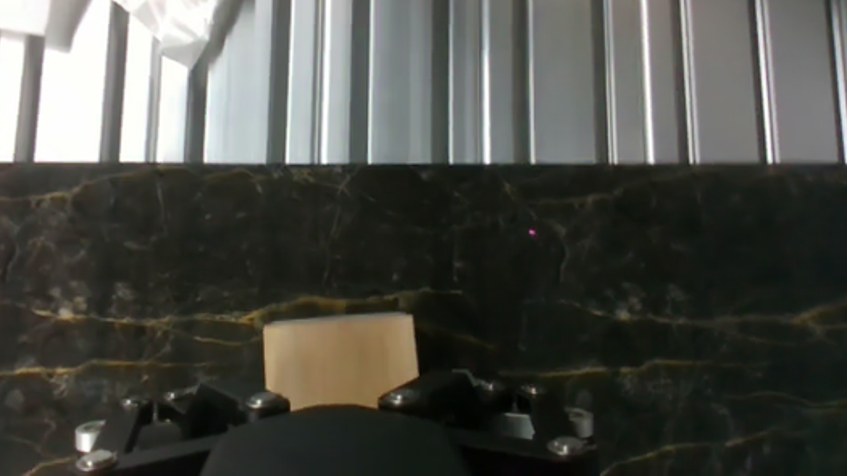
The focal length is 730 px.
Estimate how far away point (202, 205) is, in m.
0.349
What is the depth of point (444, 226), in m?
0.349
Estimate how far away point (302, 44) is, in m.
0.365
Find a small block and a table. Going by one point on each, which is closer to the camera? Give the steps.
Small block: at (341, 360), depth: about 28.3 cm
Table: at (633, 268), depth: about 34.7 cm
Depths: 28.3 < 34.7
Answer: small block
